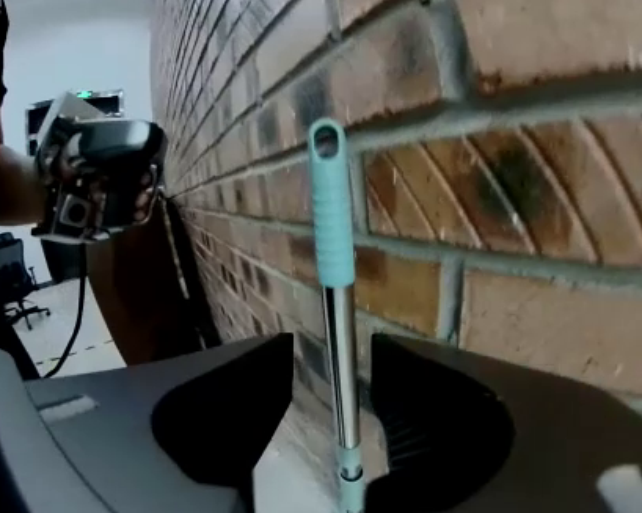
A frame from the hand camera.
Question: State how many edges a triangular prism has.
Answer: Nine edges

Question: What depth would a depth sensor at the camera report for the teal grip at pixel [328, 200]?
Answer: Estimated at 0.092 m.

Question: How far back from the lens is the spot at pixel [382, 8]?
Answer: 0.080 m.

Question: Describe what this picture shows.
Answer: A gripper's two dark jaws are around a metal pole with a teal handle beside a brick wall, while a hand holds a dark device on the left and an office chair stands in the background.

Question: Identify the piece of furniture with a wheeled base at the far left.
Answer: An office chair

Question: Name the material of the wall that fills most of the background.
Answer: Brick

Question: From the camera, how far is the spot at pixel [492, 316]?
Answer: I'd estimate 0.097 m.

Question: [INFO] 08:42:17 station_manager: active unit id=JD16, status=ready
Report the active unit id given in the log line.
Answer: The active unit id is JD16.

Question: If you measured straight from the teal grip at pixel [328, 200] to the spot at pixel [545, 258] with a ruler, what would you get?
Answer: Around 0.091 m.

